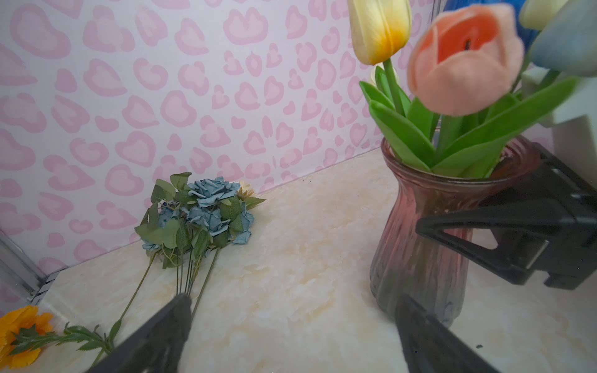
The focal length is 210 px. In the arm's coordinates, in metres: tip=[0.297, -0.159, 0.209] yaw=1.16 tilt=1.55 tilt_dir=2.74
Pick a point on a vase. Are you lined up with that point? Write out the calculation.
Vase: at (419, 245)
Spot straight below the gripper: below the picture
Gap right in the picture ≈ 0.116 m
Gap up in the picture ≈ 0.091 m
Picture right, in the arm's axes = (cos(yaw), sin(yaw)) = (cos(1.16), sin(1.16)) = (0.399, 0.917)
Picture up, in the arm's axes = (-sin(yaw), cos(yaw)) = (-0.917, 0.399)
Move = gap right × picture right + gap up × picture up = 0.116 × (0.399, 0.917) + 0.091 × (-0.917, 0.399) = (-0.037, 0.143) m
Target = tip + move = (0.297, -0.159) + (-0.037, 0.143) = (0.260, -0.016) m
Distance to move = √((-0.037)² + 0.143²) = 0.148 m
Lined up (within 0.02 m)? 0.148 ≥ 0.02, so no
